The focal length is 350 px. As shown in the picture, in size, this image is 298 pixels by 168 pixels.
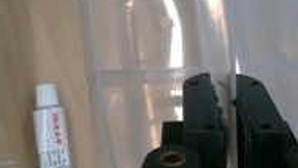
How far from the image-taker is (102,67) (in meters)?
0.283

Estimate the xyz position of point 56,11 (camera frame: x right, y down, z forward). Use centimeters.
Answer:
(-7.2, -5.7, 28.3)

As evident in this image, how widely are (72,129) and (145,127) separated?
5.5cm

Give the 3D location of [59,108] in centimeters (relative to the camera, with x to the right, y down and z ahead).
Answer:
(-6.0, 1.7, 24.6)

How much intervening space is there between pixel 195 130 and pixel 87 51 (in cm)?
21.5

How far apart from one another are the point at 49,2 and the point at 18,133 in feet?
0.343

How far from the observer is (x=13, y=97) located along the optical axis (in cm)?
26.0

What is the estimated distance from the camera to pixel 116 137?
0.903 ft

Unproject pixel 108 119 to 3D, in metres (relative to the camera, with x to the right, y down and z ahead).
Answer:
(-0.030, 0.028, 0.277)

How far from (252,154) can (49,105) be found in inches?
7.59

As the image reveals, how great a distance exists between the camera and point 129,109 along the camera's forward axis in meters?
0.280

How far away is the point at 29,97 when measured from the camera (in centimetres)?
26.4

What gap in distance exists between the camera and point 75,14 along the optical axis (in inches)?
11.34

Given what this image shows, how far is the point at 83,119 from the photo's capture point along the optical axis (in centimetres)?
27.2

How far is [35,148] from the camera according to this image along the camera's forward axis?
258 mm

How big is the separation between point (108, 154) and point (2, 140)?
0.074m

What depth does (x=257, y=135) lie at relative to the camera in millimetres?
75
